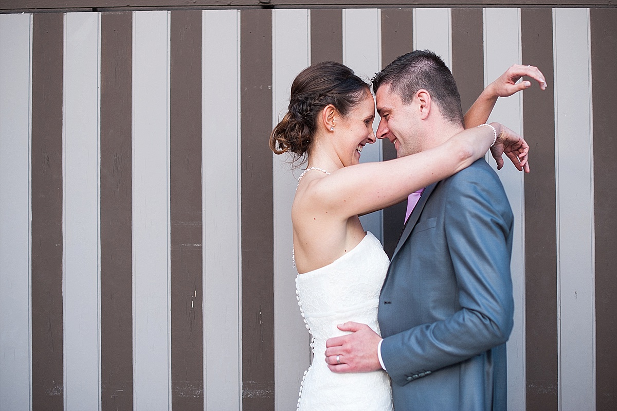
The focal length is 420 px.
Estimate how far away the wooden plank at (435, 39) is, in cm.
200.2
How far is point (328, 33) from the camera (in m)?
2.002
